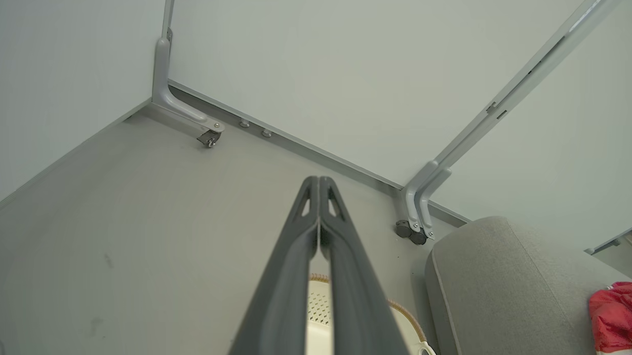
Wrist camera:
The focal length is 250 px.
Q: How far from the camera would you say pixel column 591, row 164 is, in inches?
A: 33.9 in.
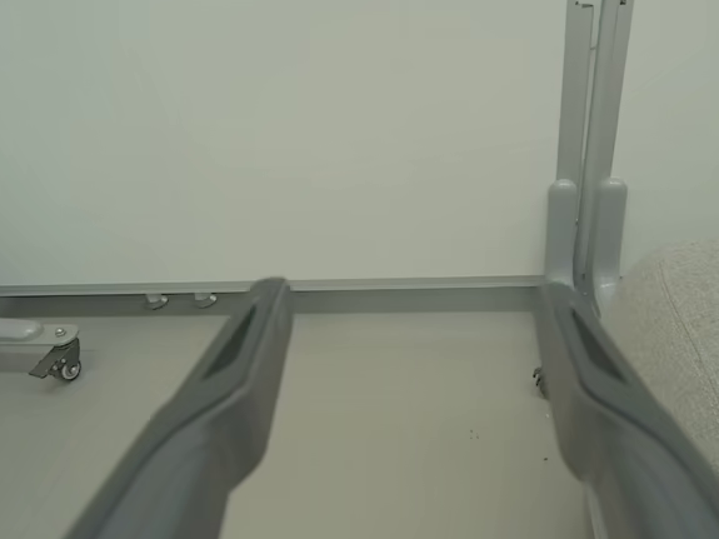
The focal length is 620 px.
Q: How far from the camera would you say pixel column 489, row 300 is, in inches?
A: 38.5 in.
